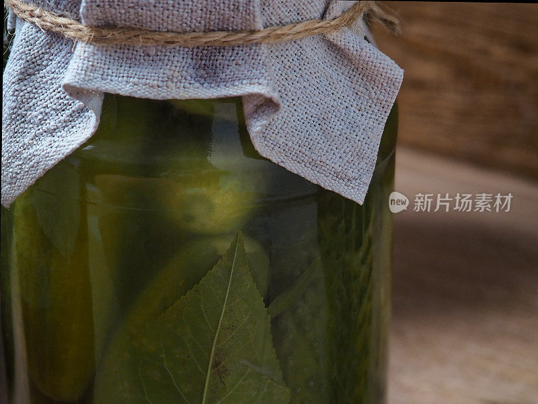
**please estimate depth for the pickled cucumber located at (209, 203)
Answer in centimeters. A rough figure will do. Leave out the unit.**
30

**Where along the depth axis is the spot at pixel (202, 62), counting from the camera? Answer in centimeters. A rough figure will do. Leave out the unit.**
29

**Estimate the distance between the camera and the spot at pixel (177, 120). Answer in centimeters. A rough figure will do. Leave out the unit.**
30

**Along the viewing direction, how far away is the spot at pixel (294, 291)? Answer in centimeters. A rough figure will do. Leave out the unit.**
31

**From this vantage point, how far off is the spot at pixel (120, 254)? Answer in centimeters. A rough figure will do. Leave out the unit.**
30

